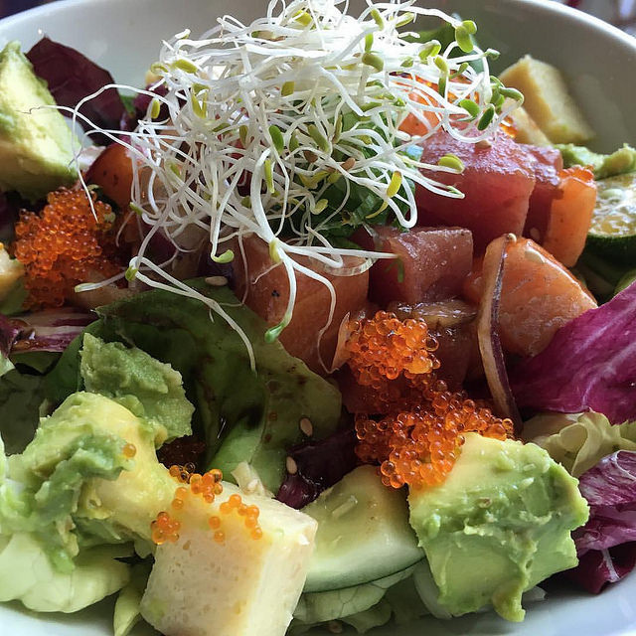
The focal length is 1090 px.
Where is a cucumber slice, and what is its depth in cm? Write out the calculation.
Pixel: (360, 533)
Edge pixels: (331, 589), (384, 486)
Apparent span = √((384 - 331)² + (589 - 486)²) = 116 px
Physical span ≈ 2.2 cm
Depth = focal length × physical span / apparent span = 1090 × 2.2 / 116 = 20.7 cm
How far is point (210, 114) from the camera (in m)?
0.228
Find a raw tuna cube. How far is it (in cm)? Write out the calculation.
Pixel: (480, 186)
Edge pixels: (421, 160), (528, 204)
Apparent span = √((528 - 421)² + (204 - 160)²) = 116 px
Physical span ≈ 2.5 cm
Depth = focal length × physical span / apparent span = 1090 × 2.5 / 116 = 23.5 cm
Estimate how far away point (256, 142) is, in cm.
22.3
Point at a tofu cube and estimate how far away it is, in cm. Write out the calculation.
Pixel: (548, 100)
Edge pixels: (517, 62), (582, 142)
Apparent span = √((582 - 517)² + (142 - 62)²) = 103 px
Physical span ≈ 2.8 cm
Depth = focal length × physical span / apparent span = 1090 × 2.8 / 103 = 29.6 cm
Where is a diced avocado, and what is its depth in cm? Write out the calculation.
Pixel: (498, 525)
Edge pixels: (444, 606), (544, 451)
Apparent span = √((544 - 444)² + (606 - 451)²) = 184 px
Physical span ≈ 3.4 cm
Depth = focal length × physical span / apparent span = 1090 × 3.4 / 184 = 20.1 cm
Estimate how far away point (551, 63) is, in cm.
31.0
